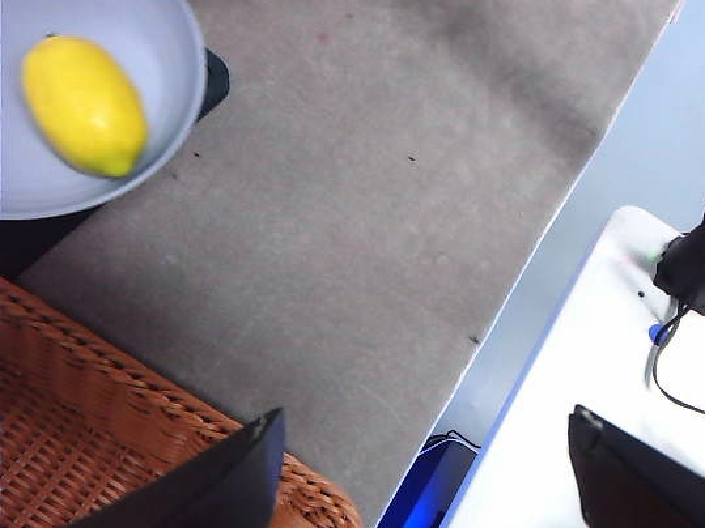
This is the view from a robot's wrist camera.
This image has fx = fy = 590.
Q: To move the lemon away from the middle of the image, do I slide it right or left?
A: left
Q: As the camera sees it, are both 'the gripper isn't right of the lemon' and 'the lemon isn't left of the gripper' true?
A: no
